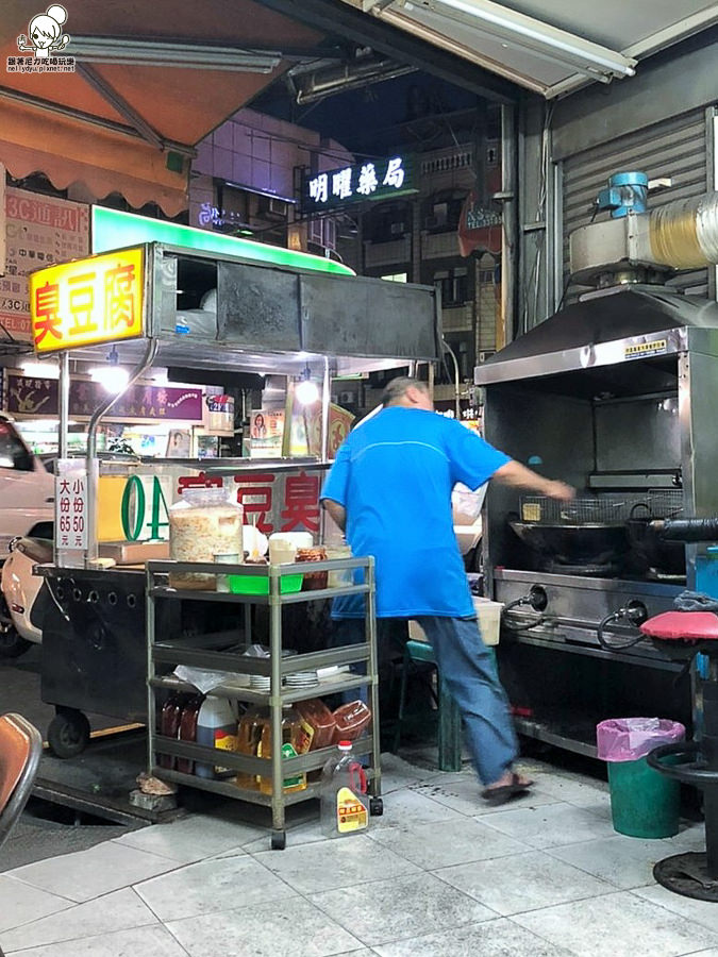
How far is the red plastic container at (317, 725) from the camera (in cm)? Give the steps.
Opposite edges: (310, 700), (326, 747)
Real size ≈ 21.0 cm
Size in the image = sqrt((326 - 310)^2 + (747 - 700)^2) = 50 px
Focal length ≈ 940 px
Depth = focal length * real size / size in the image = 940 * 21.0 / 50 = 394.8 cm
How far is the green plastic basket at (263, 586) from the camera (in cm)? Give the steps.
Opposite edges: (228, 585), (303, 584)
Real size ≈ 30.1 cm
Size in the image = sqrt((303 - 228)^2 + (585 - 584)^2) = 75 px
Depth = focal length * real size / size in the image = 940 * 30.1 / 75 = 377.3 cm
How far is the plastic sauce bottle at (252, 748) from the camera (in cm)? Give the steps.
Opposite edges: (254, 708), (244, 787)
Real size ≈ 33.0 cm
Size in the image = sqrt((254 - 244)^2 + (787 - 708)^2) = 80 px
Depth = focal length * real size / size in the image = 940 * 33.0 / 80 = 387.8 cm
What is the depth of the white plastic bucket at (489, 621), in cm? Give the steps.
Opposite edges: (490, 599), (486, 645)
Real size ≈ 22.6 cm
Size in the image = sqrt((490 - 486)^2 + (645 - 599)^2) = 46 px
Depth = focal length * real size / size in the image = 940 * 22.6 / 46 = 461.8 cm
